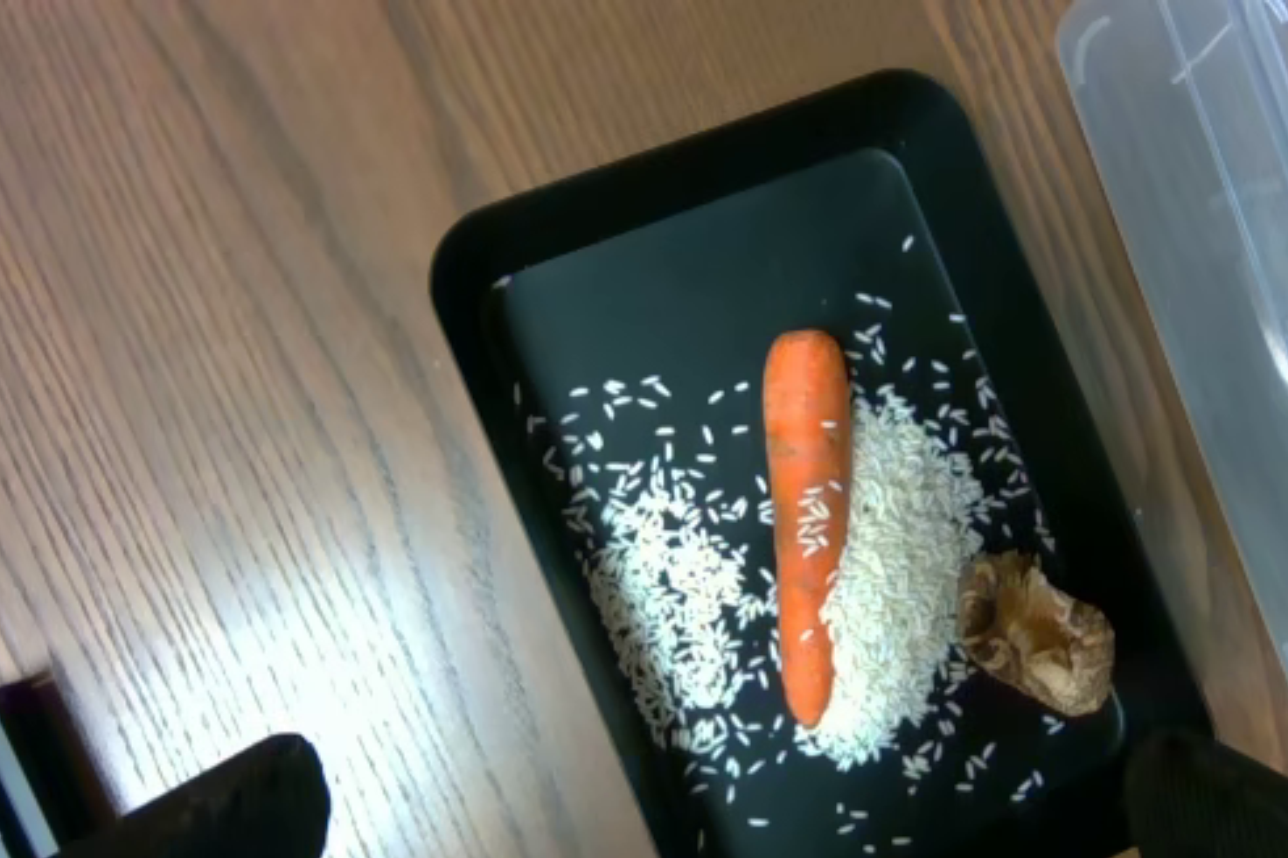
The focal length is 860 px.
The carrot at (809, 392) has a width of 24mm.
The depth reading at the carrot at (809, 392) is 290mm.
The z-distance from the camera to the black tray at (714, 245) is 313mm.
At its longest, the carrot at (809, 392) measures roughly 133mm.
